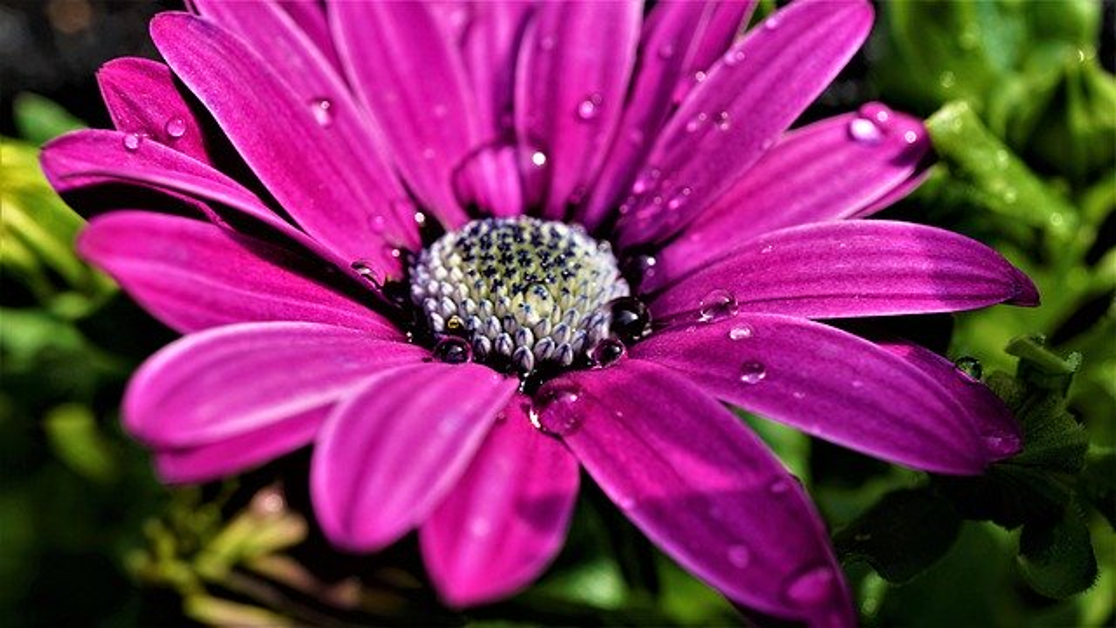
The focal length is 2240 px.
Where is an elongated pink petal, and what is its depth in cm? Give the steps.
Pixel: (853, 273)
Endpoints: (651, 304), (1017, 269)
Size in the image = √((1017 − 651)² + (304 − 269)²) = 368 px
Real size ≈ 1.9 cm
Distance = focal length × real size ÷ size in the image = 2240 × 1.9 ÷ 368 = 11.6 cm
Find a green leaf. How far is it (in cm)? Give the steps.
Pixel: (998, 177)
Endpoints: (932, 116), (1078, 246)
Size in the image = √((1078 − 932)² + (246 − 116)²) = 195 px
Real size ≈ 1.2 cm
Distance = focal length × real size ÷ size in the image = 2240 × 1.2 ÷ 195 = 13.8 cm
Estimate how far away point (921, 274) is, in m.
0.114
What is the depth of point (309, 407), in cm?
10.4
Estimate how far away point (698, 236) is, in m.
0.127
